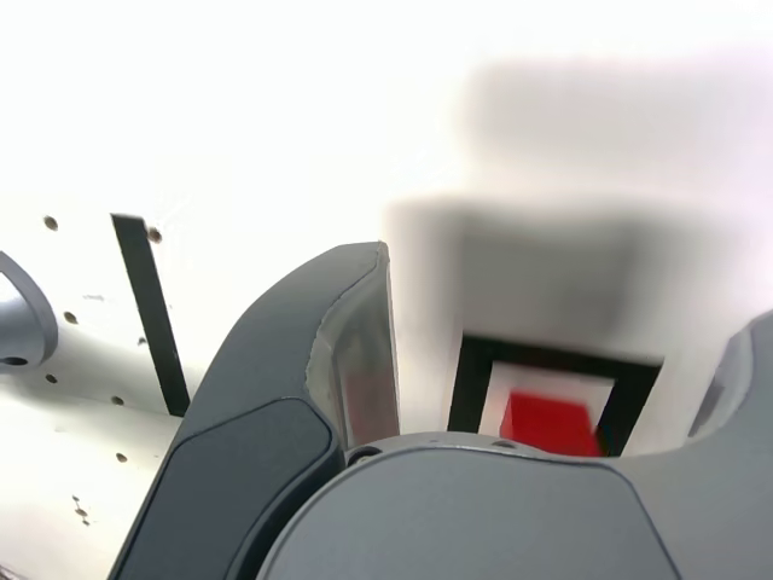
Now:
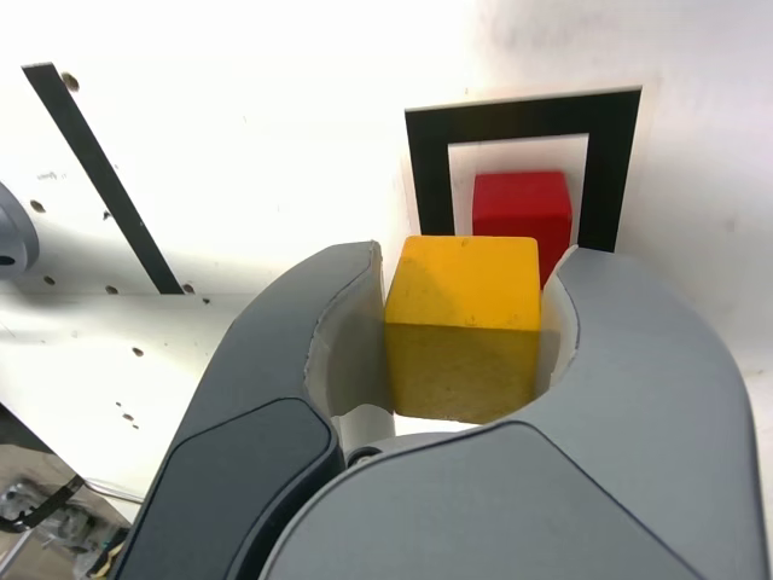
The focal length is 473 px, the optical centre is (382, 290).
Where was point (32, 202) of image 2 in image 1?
[66, 313]
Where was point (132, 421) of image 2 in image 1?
[84, 516]
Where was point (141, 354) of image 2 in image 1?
[124, 460]
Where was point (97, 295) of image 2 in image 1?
[100, 402]
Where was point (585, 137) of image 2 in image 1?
[611, 382]
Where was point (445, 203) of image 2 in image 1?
[475, 407]
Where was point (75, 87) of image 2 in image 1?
[157, 240]
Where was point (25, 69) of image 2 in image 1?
[114, 216]
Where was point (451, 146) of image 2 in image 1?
[495, 363]
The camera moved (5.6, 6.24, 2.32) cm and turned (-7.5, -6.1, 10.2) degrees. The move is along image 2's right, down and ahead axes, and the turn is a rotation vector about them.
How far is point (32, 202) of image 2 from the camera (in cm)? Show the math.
In image 1: (66, 313)
Lens distortion: small
Without the rotation = (66, 313) rotated by (7.5, 6.1, -10.2) degrees = (138, 300)
Shift in x = 138 − 32 = 106 px
Pixels from centre = 138 − 382 = -244 px
Depth = (focal length × move right − pixels from centre × move ahead) ÷ shift = (473 × 5.6 − (-244) × 2.32) ÷ 106 = (2648.8 − (-566.08)) ÷ 106 = 3214.88 ÷ 106 = 30.3 cm
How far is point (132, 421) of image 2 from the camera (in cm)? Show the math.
In image 1: (84, 516)
Lens distortion: small
Without the rotation = (84, 516) rotated by (7.5, 6.1, -10.2) degrees = (198, 474)
Shift in x = 198 − 132 = 66 px
Pixels from centre = 198 − 382 = -184 px
Depth = (focal length × move right − pixels from centre × move ahead) ÷ shift = (473 × 5.6 − (-184) × 2.32) ÷ 66 = (2648.8 − (-426.88)) ÷ 66 = 3075.68 ÷ 66 = 46.6 cm
